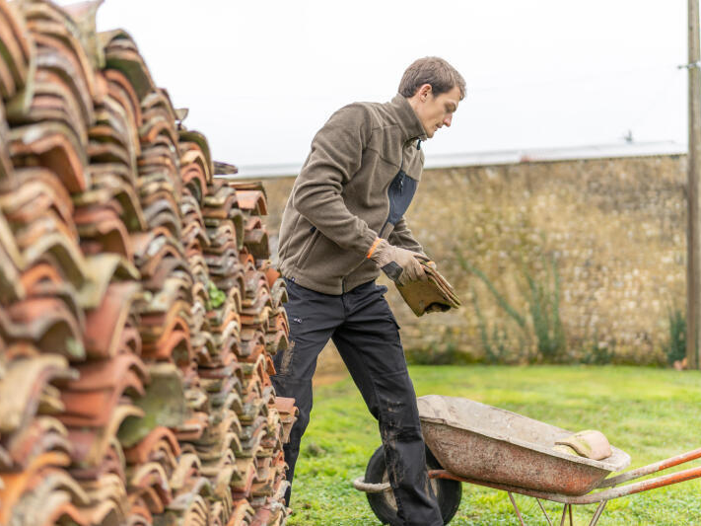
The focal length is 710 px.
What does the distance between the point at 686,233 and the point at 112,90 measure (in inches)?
512

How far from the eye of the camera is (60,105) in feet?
3.56

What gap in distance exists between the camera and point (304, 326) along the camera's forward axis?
135 inches

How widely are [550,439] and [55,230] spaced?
3735mm

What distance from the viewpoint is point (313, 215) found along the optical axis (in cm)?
322

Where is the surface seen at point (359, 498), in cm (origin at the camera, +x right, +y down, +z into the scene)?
(6, 168, 509)

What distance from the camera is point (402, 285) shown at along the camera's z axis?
11.3 feet

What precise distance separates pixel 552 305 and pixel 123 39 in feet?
40.8

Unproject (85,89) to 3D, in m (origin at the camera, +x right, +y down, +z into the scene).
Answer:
(-0.45, -0.29, 1.19)

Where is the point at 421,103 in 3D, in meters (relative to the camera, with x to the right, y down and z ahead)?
(0.35, -0.79, 3.54)

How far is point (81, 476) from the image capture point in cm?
120

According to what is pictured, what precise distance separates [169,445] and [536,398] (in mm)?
8125

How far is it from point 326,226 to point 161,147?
1.68 metres

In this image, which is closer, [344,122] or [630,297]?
[344,122]

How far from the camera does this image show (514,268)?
43.9 feet

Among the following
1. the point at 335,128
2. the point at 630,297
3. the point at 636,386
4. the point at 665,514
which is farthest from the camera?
the point at 630,297

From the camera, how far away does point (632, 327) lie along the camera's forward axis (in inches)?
502

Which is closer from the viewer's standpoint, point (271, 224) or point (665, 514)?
point (665, 514)

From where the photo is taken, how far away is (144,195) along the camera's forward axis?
1.50 meters

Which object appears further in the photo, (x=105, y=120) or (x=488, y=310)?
(x=488, y=310)

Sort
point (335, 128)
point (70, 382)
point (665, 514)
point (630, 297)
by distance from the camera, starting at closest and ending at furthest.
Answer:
point (70, 382)
point (335, 128)
point (665, 514)
point (630, 297)

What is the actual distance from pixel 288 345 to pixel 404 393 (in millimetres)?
712

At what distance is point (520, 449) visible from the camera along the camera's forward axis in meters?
3.52
